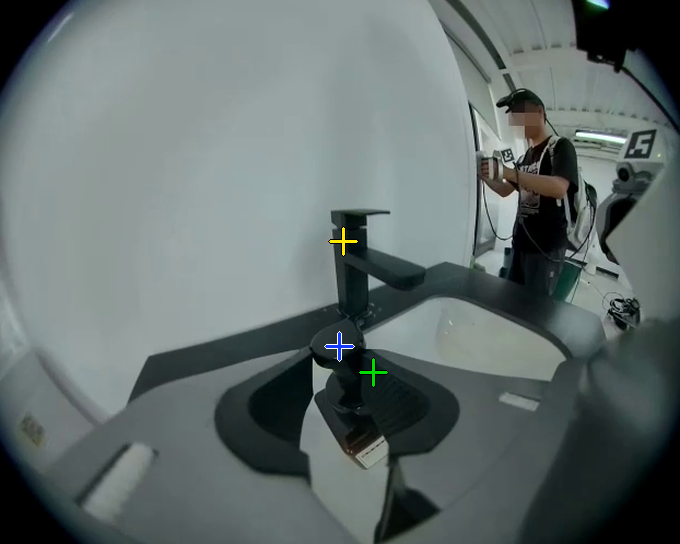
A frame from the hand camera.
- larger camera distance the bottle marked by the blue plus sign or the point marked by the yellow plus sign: point marked by the yellow plus sign
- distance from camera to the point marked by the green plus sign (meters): 0.080
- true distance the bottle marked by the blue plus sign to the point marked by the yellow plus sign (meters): 0.159
